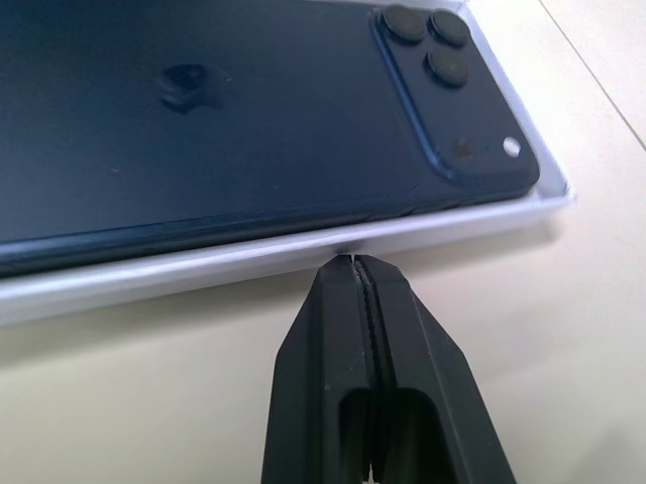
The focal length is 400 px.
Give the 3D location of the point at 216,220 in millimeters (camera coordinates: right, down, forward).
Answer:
(-21, -4, 81)

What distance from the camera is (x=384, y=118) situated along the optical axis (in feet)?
0.36

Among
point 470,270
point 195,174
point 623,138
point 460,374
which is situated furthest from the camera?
point 623,138

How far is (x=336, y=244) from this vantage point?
0.09 meters

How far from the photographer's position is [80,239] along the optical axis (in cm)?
7.3

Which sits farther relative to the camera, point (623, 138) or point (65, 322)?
point (623, 138)

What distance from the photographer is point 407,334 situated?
0.07 metres

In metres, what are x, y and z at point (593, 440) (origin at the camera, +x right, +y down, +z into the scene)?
(0.082, 0.059, 0.117)

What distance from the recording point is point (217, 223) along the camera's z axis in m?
0.08

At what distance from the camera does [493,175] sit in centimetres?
11.3

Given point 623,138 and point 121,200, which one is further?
point 623,138

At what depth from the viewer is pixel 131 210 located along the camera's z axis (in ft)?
0.26

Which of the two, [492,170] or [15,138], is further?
[492,170]

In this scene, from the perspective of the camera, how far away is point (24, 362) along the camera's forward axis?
0.276 ft

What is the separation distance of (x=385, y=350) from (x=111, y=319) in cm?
6.2

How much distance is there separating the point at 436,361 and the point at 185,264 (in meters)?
0.05

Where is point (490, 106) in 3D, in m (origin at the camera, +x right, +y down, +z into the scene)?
(0.055, -0.043, 0.126)

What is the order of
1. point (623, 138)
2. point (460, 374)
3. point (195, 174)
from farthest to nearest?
point (623, 138) > point (195, 174) > point (460, 374)

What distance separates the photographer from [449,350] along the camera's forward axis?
65 millimetres

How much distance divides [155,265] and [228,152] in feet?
0.10

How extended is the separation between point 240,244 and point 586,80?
0.744 feet

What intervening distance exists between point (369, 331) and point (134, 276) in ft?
0.15
